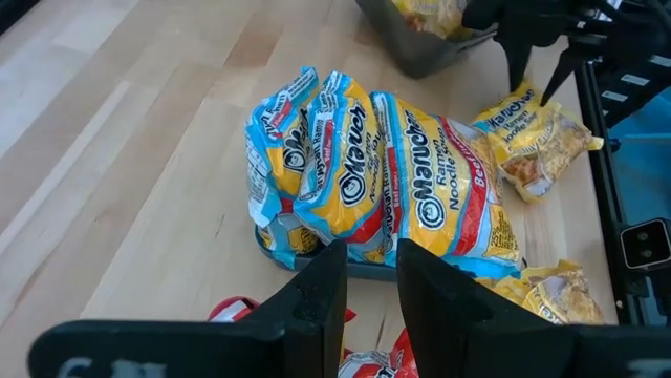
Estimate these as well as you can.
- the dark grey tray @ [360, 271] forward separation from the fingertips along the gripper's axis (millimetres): 138
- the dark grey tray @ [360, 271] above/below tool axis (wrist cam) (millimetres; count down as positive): 97
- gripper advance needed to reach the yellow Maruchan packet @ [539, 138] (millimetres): 279
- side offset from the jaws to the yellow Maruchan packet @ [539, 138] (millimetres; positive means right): 213
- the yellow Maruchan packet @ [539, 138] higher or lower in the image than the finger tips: higher
